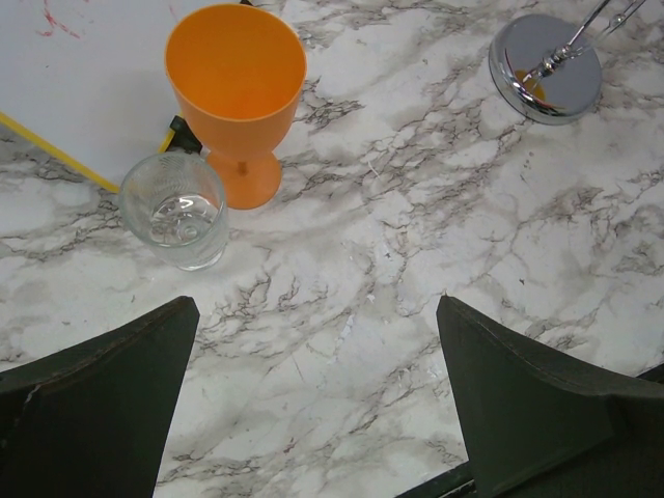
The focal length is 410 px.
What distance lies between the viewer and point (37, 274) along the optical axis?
34.6cm

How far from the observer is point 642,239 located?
48.5 centimetres

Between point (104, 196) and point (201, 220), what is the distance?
96 mm

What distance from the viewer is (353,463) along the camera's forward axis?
1.191 feet

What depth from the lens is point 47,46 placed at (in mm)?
279

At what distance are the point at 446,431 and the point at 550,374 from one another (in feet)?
1.138

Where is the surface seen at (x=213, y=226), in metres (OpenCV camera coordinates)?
(-0.082, -0.018, 0.273)

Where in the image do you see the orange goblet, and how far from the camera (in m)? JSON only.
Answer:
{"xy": [237, 88], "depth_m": 0.308}

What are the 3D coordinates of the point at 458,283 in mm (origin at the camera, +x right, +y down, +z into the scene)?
(128, 31, 423)

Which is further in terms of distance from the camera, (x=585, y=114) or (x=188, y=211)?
(x=585, y=114)

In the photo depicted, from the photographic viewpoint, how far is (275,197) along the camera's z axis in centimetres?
40.4

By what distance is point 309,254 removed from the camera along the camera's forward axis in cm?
39.8

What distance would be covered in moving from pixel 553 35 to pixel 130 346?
59.4cm

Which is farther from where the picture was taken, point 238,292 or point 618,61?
point 618,61

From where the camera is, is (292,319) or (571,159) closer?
(292,319)

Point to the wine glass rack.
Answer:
(545,73)

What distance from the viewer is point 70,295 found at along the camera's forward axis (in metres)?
0.347

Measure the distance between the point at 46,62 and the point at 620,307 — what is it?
0.588m

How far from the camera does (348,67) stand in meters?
0.456
